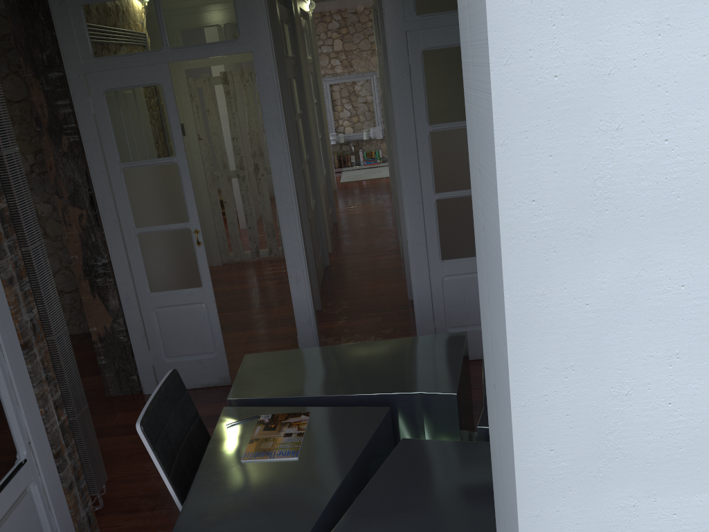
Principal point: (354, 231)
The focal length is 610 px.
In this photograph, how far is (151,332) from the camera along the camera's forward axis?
13.7 feet

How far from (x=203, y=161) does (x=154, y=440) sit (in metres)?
4.86

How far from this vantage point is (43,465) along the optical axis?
8.14 feet

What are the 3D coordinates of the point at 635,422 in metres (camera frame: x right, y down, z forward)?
(0.48, 0.32, 1.04)

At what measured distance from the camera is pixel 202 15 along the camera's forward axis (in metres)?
3.62

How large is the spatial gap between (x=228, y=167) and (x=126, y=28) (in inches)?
124

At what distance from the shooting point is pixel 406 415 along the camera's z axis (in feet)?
8.77

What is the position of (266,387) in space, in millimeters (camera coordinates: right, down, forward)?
(-408, 721, 2836)

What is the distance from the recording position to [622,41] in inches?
34.4

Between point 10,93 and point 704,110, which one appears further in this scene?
point 10,93

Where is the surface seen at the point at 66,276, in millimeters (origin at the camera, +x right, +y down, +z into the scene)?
(-2534, 390, 5399)

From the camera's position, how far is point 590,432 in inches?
41.2

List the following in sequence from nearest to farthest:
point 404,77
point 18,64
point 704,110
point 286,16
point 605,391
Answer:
point 704,110 → point 605,391 → point 404,77 → point 18,64 → point 286,16

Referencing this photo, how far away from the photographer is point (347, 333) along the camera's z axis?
191 inches

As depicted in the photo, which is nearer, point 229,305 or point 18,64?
point 18,64

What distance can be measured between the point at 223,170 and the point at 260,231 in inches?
66.9

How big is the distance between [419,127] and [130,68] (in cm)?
178

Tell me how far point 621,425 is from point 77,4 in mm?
3695

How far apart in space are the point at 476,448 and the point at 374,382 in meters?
0.65

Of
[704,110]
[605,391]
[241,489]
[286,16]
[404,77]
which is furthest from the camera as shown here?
[286,16]

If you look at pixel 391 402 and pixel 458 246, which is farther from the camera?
pixel 458 246

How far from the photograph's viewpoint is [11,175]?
7.98ft

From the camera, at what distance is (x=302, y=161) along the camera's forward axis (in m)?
5.59
